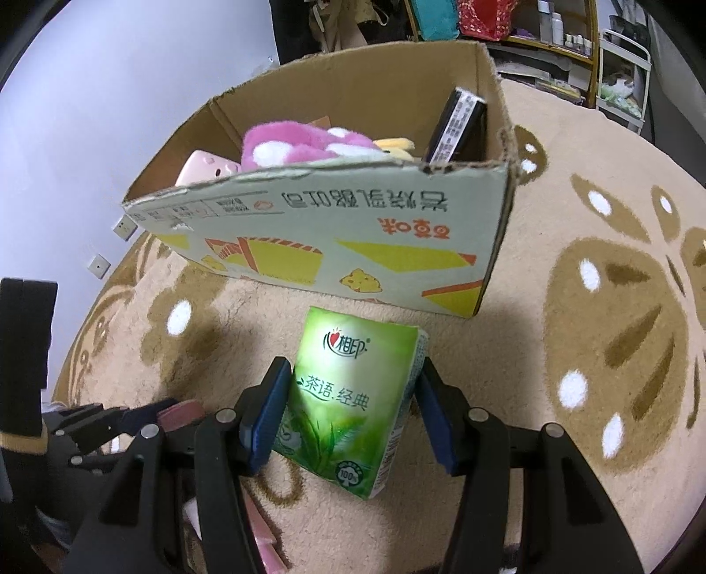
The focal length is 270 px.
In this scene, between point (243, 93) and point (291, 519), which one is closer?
point (291, 519)

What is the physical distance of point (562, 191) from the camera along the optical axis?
16.5 centimetres

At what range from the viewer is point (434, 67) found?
0.430 ft

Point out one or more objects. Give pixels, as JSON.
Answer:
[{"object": "pale wall", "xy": [110, 88]}]

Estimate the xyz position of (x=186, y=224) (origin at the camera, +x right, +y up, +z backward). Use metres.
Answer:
(-0.100, 0.041, -0.138)

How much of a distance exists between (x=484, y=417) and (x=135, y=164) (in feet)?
4.082

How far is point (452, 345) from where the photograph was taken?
0.146 metres

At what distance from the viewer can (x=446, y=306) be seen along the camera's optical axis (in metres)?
0.144

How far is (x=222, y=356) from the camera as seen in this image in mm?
185

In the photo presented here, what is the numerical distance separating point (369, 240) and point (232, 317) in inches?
5.71

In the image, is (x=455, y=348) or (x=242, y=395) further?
(x=455, y=348)

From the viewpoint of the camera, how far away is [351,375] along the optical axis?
103 millimetres

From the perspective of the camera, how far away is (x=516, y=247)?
0.520 ft

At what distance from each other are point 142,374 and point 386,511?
9.45 inches

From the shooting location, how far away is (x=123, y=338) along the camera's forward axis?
0.229 metres

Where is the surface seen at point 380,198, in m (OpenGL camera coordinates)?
(0.009, 0.029, -0.080)

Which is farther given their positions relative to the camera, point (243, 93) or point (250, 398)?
point (243, 93)
